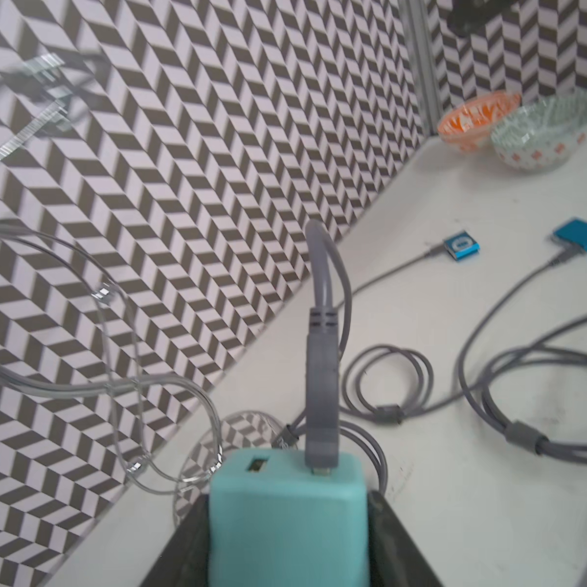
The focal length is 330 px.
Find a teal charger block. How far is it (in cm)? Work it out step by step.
Location: (287, 516)
Edges: (209, 517), (367, 517)
Size in the image = 367 − 209 = 158 px
Real size ≈ 3.6 cm
Depth = focal length × real size ÷ size in the image = 330 × 3.6 ÷ 158 = 7.5 cm
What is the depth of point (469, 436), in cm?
27.2
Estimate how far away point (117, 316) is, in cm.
40.3
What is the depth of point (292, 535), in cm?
7.2
